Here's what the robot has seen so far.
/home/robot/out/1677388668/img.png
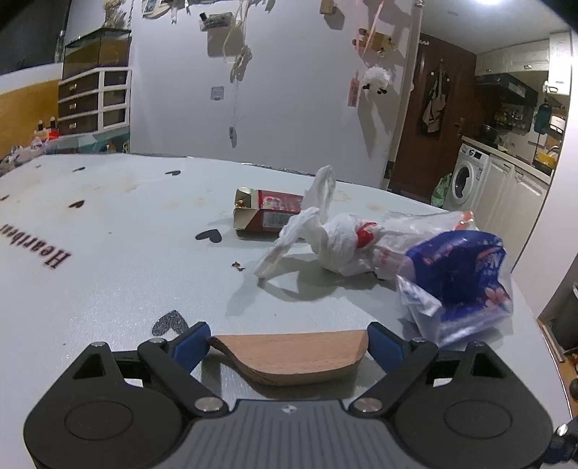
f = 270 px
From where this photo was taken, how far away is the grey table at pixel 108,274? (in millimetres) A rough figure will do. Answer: Roughly 197 mm
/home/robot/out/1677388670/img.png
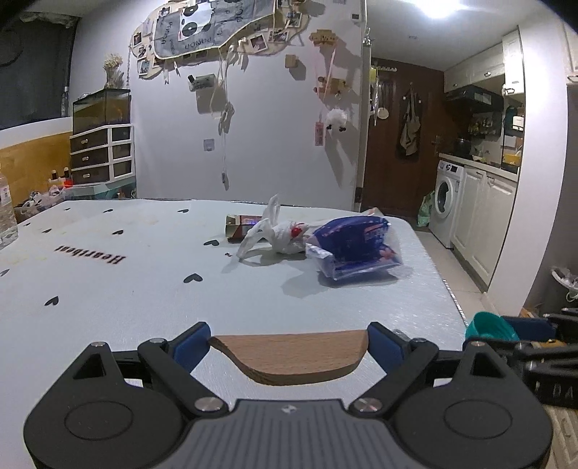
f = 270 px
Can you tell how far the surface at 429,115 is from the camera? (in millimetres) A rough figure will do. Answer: Roughly 2522 mm
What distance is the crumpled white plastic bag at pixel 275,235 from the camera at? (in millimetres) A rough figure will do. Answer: Roughly 398 mm
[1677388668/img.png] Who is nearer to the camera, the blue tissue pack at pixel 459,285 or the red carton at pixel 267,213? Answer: The blue tissue pack
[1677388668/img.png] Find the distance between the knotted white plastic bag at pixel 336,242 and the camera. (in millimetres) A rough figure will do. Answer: Roughly 215 mm
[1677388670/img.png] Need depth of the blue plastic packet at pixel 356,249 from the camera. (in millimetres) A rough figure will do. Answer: Roughly 368 mm
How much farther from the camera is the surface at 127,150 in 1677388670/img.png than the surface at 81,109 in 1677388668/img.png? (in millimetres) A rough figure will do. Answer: 402 mm
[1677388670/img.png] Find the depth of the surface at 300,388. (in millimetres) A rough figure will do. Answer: Roughly 199 mm
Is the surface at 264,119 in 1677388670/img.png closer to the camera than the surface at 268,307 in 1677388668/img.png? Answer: No
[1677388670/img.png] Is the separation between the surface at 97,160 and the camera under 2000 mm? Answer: Yes
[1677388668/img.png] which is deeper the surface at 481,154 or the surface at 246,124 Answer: The surface at 481,154
